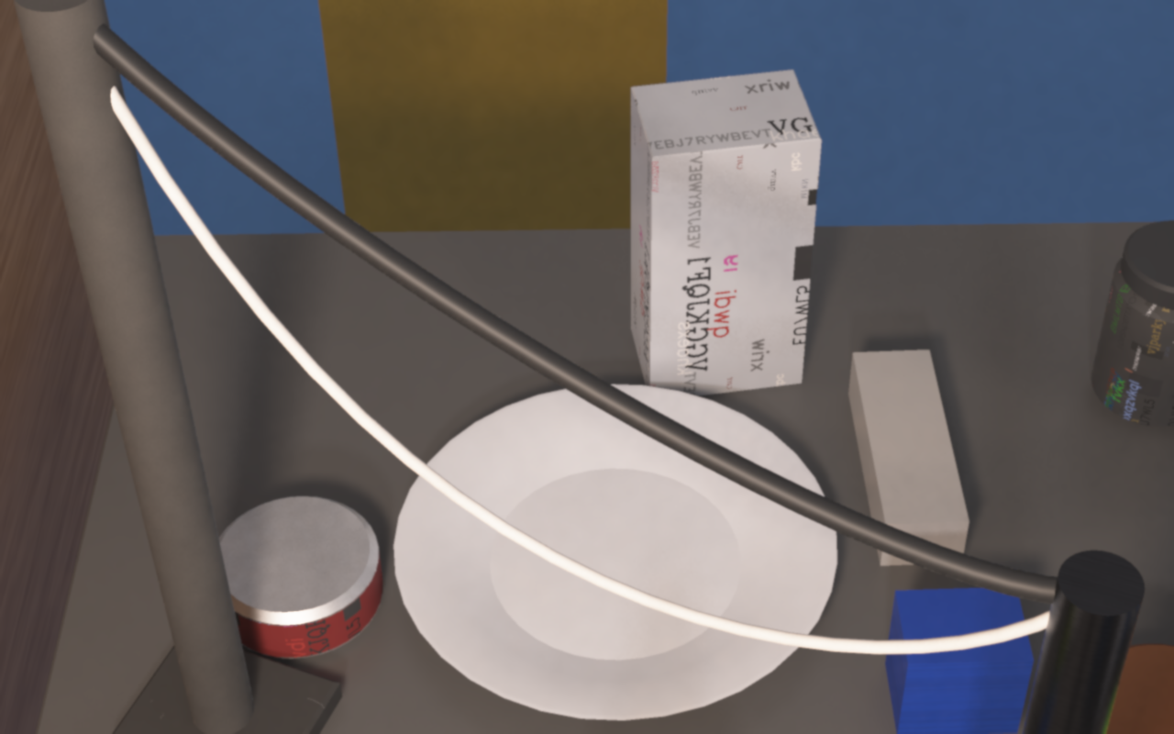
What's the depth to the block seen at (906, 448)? I'd say 107.2 cm.
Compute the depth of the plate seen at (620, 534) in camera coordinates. It's 106.9 cm away.
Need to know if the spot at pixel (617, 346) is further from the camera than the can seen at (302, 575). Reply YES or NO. YES
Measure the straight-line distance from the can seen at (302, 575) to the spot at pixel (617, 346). Roughly 25.9 cm in a straight line.
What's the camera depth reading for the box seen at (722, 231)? It's roughly 106.5 cm from the lens.
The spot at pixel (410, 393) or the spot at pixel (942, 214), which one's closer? I'd say the spot at pixel (410, 393).
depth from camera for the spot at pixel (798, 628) The spot at pixel (798, 628) sits about 100.3 cm away.
